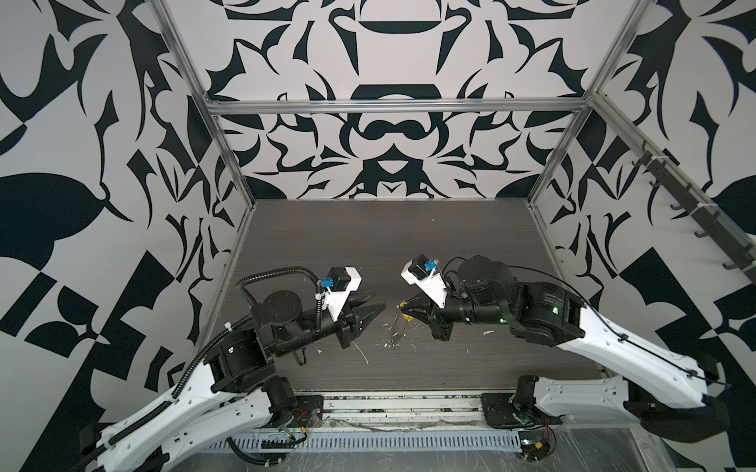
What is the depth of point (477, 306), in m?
0.479
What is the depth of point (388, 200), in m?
1.246
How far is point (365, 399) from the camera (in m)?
0.778
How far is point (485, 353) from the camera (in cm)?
84.4
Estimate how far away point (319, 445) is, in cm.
70.9
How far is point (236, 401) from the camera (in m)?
0.603
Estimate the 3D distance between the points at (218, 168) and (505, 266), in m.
1.010
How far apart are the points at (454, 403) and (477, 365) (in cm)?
12.3
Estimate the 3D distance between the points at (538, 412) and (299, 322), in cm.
55.7
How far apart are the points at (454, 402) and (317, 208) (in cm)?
82.9
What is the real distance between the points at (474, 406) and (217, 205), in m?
1.008
